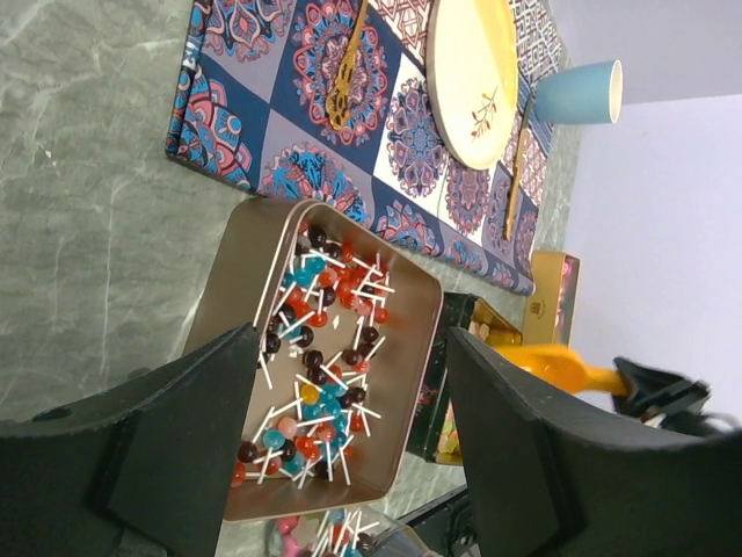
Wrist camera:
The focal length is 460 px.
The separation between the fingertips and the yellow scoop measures 16.8 in.
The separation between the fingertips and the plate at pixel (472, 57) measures 17.1 in.
